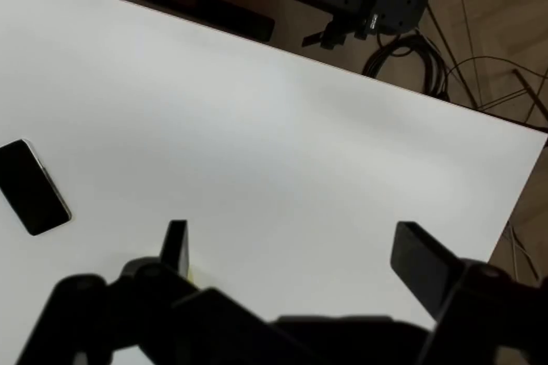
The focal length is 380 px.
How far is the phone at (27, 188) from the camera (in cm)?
57.8
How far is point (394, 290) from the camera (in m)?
0.757
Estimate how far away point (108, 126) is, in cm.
59.6
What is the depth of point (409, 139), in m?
0.672
